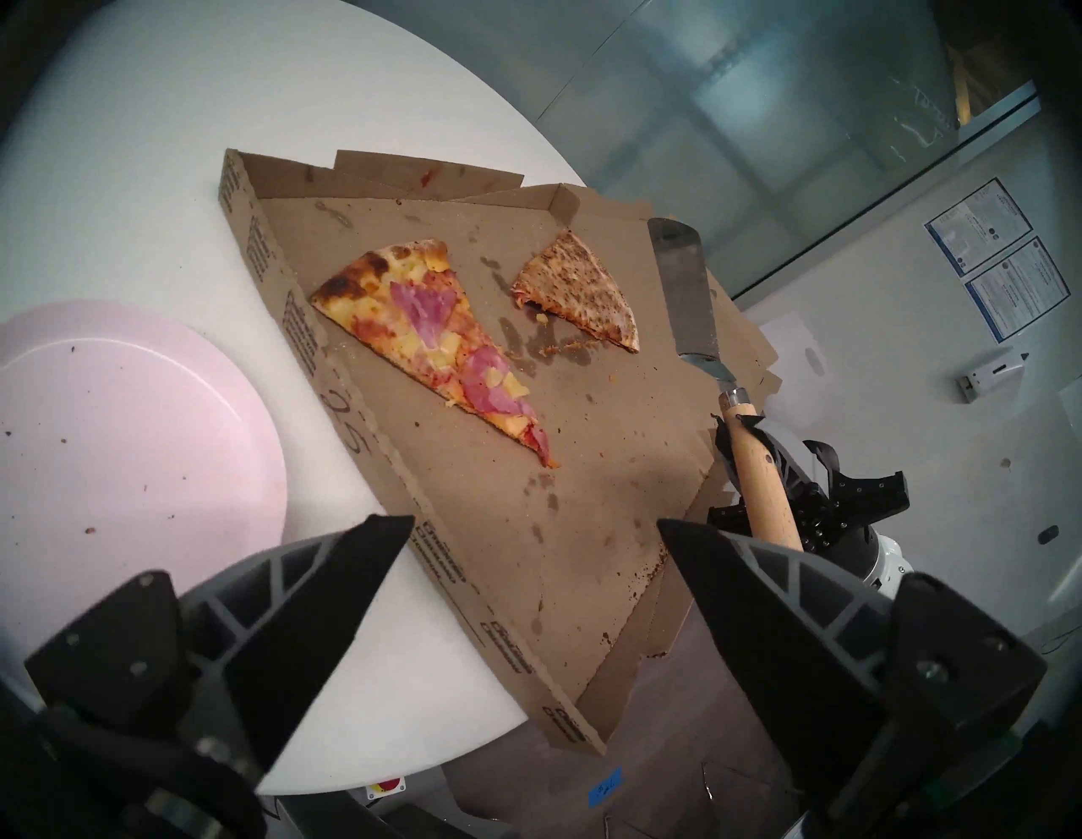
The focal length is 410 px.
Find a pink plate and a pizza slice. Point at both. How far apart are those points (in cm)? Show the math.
Pink plate: at (140, 453), depth ≈ 16.0 cm
Pizza slice: at (565, 278), depth ≈ 46.6 cm
Offset in the image plane ≈ 27.9 cm
Depth offset = 46.6 - 16.0 = 30.6 cm
Total distance = √(offset in the image plane² + depth offset²) = √(27.9² + 30.6²) = 41.4 cm
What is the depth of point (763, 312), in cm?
173.3
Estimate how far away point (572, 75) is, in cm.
78.5
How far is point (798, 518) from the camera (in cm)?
27.6
